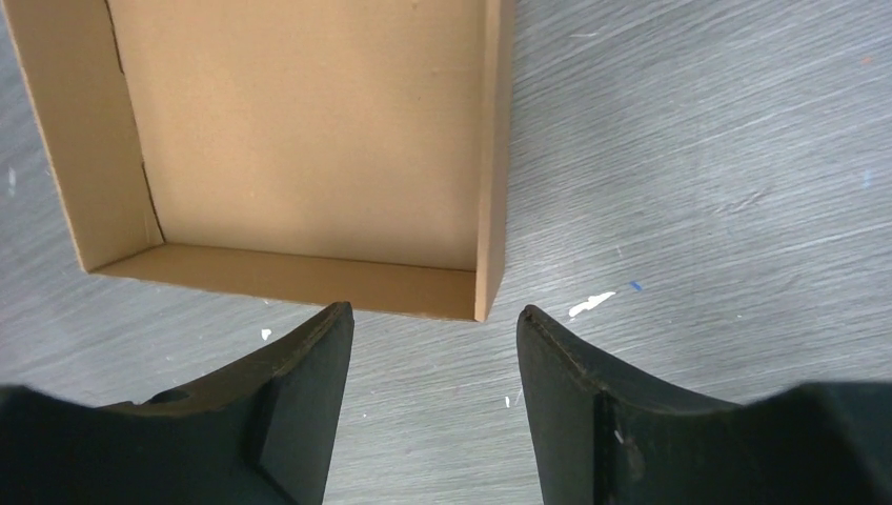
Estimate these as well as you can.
Input: What left-right shift would put the TCP in line with the box seen at column 274, row 132, in m? Number only. Positive means right.
Output: -0.101
Input: How much farther forward along the tool axis is the box seen at column 274, row 132 than the fingertips, in m? Number only.
Output: 0.162
